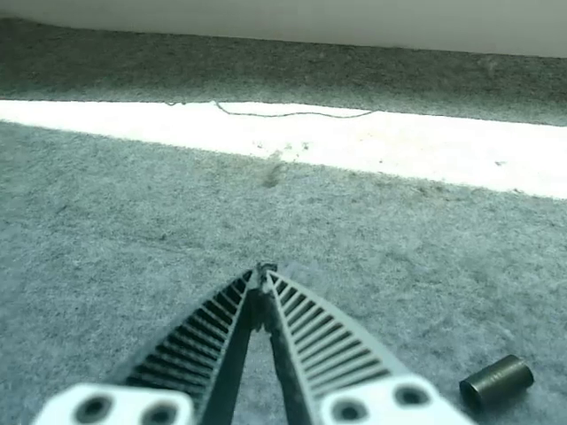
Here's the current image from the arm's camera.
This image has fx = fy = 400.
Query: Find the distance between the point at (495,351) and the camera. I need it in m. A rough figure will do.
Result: 0.23 meters.
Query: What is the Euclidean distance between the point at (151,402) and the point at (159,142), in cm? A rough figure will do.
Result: 31 centimeters.
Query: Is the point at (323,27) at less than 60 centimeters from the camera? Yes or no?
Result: Yes.
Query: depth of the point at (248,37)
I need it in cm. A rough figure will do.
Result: 47 centimeters.
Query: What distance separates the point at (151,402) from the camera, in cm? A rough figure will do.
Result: 7 centimeters.
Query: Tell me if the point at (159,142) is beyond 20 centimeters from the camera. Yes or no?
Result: Yes.
